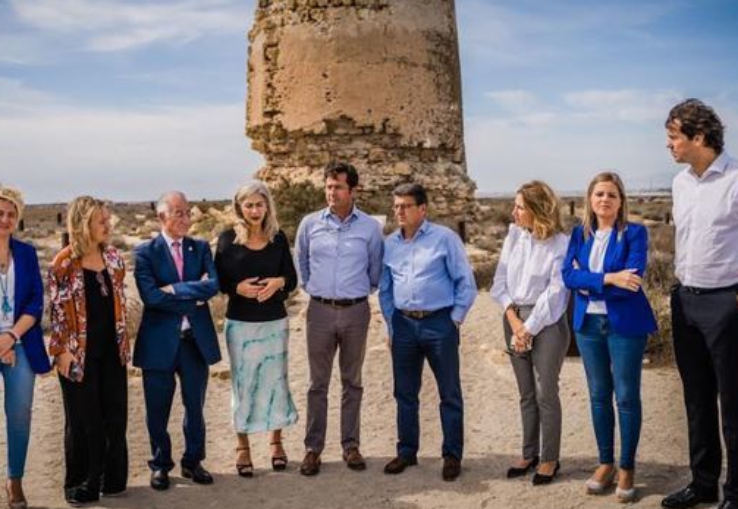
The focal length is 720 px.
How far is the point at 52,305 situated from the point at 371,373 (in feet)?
12.0

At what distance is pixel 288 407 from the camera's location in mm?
4731

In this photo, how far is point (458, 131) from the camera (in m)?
11.9

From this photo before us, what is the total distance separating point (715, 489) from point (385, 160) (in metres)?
7.95

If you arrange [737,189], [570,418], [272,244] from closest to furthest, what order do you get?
[737,189], [272,244], [570,418]

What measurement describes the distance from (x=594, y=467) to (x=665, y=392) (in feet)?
5.91

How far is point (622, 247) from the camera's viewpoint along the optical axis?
4.04 m

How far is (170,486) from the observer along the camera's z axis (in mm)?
4424

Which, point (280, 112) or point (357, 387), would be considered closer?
point (357, 387)

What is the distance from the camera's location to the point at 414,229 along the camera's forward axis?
4.60 m

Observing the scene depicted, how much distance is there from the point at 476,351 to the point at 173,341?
13.3ft

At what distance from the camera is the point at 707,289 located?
3732 millimetres

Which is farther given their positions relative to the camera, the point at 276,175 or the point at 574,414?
the point at 276,175

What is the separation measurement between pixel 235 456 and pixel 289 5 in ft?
27.1

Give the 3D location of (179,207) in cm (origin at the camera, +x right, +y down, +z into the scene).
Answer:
(-114, -28, 432)

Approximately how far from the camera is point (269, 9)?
11675mm

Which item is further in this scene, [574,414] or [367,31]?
[367,31]

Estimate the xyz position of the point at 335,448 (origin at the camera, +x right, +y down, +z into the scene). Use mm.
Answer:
(-241, 1370, 5171)

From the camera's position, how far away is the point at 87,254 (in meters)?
4.02

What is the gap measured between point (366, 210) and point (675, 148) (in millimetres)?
7675

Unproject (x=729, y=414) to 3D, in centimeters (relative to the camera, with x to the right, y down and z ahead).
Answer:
(183, 81, 376)

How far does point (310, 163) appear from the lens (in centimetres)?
1142

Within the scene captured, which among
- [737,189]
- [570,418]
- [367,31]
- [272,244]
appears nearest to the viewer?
[737,189]
